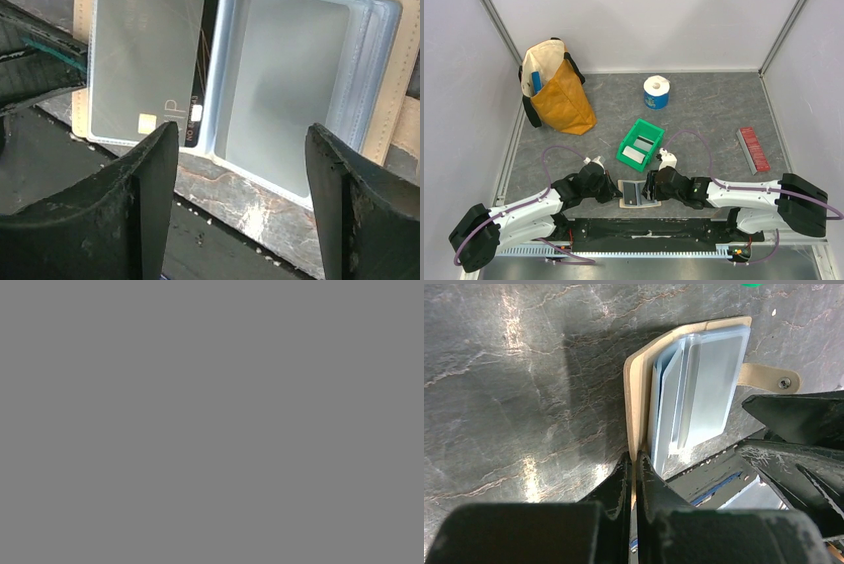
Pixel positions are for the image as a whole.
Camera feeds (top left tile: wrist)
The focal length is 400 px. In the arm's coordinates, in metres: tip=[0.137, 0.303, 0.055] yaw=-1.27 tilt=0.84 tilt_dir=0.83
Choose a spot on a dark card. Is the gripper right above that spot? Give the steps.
Dark card: at (207, 59)
Going straight down, the gripper lands at: (277, 112)
Error right in the image ≈ -0.037 m
Error up in the image ≈ 0.022 m
Image right, in the arm's axes = (cos(yaw), sin(yaw)) = (cos(-1.27), sin(-1.27)) = (0.296, -0.955)
Image up, in the arm's axes = (-sin(yaw), cos(yaw)) = (0.955, 0.296)
Move = error right × image right + error up × image up = -0.037 × (0.296, -0.955) + 0.022 × (0.955, 0.296) = (0.010, 0.042) m
New position = tip + move = (0.137, 0.303) + (0.010, 0.042) = (0.147, 0.345) m
Length of the move = √(0.010² + 0.042²) = 0.043 m
Lined up (within 0.02 m)? 0.043 ≥ 0.02, so no
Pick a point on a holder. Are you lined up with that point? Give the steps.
Holder: at (400, 64)
Going straight down, the gripper lands at: (277, 112)
Error right in the image ≈ 0.049 m
Error up in the image ≈ 0.023 m
Image right, in the arm's axes = (cos(yaw), sin(yaw)) = (cos(-1.27), sin(-1.27)) = (0.296, -0.955)
Image up, in the arm's axes = (-sin(yaw), cos(yaw)) = (0.955, 0.296)
Move = error right × image right + error up × image up = 0.049 × (0.296, -0.955) + 0.023 × (0.955, 0.296) = (0.036, -0.040) m
New position = tip + move = (0.137, 0.303) + (0.036, -0.040) = (0.173, 0.263) m
Length of the move = √(0.036² + (-0.040)²) = 0.054 m
Lined up (within 0.02 m)? 0.054 ≥ 0.02, so no
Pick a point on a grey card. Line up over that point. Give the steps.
Grey card: at (142, 53)
Going straight down, the gripper lands at: (277, 112)
Error right in the image ≈ -0.063 m
Error up in the image ≈ 0.026 m
Image right, in the arm's axes = (cos(yaw), sin(yaw)) = (cos(-1.27), sin(-1.27)) = (0.296, -0.955)
Image up, in the arm's axes = (-sin(yaw), cos(yaw)) = (0.955, 0.296)
Move = error right × image right + error up × image up = -0.063 × (0.296, -0.955) + 0.026 × (0.955, 0.296) = (0.006, 0.068) m
New position = tip + move = (0.137, 0.303) + (0.006, 0.068) = (0.143, 0.371) m
Length of the move = √(0.006² + 0.068²) = 0.068 m
Lined up to begin with (within 0.02 m)? 0.068 ≥ 0.02, so no
